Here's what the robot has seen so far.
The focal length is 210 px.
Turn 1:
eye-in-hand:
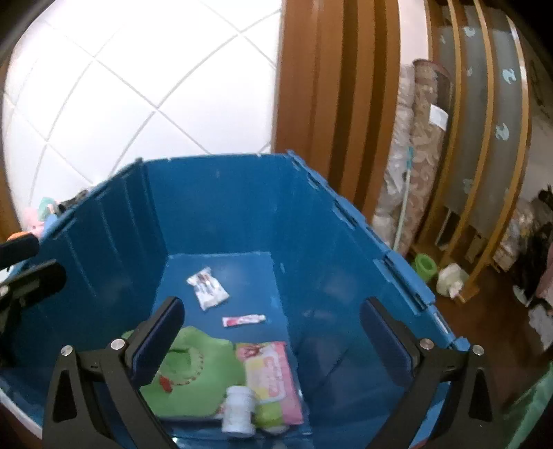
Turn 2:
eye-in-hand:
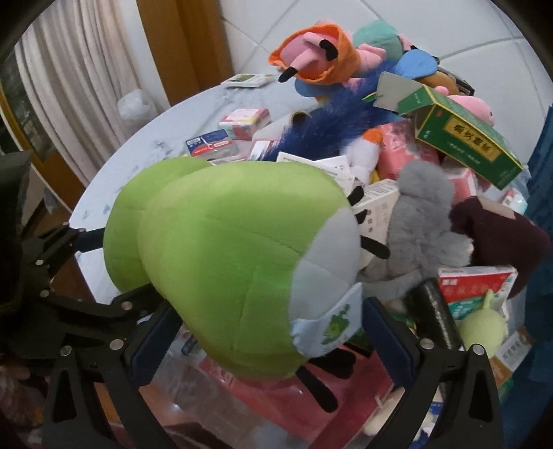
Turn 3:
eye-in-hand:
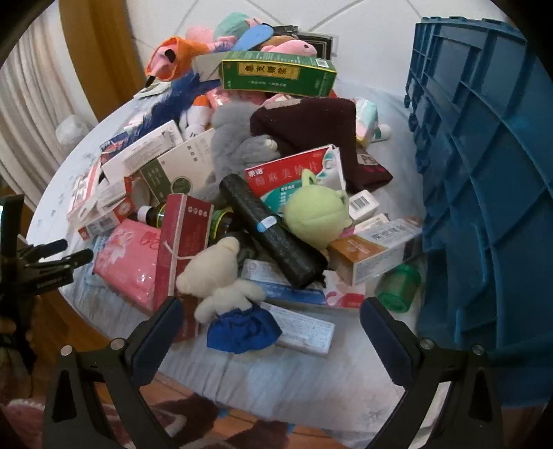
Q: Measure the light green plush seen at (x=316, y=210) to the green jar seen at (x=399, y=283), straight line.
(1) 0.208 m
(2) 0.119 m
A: (2) 0.119 m
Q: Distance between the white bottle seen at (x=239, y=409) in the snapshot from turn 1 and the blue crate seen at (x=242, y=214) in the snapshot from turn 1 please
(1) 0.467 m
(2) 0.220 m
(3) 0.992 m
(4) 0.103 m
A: (1) 0.467 m
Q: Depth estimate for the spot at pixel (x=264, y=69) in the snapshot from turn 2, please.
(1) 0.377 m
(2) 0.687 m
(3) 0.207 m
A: (2) 0.687 m
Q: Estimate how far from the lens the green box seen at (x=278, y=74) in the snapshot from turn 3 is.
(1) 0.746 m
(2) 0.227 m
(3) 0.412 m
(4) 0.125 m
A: (2) 0.227 m
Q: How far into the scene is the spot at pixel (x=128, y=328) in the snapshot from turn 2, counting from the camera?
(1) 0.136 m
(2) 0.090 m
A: (2) 0.090 m
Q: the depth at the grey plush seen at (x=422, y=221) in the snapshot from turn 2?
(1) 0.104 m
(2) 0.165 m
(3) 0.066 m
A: (2) 0.165 m
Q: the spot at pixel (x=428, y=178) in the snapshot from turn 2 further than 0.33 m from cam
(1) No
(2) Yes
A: (1) No
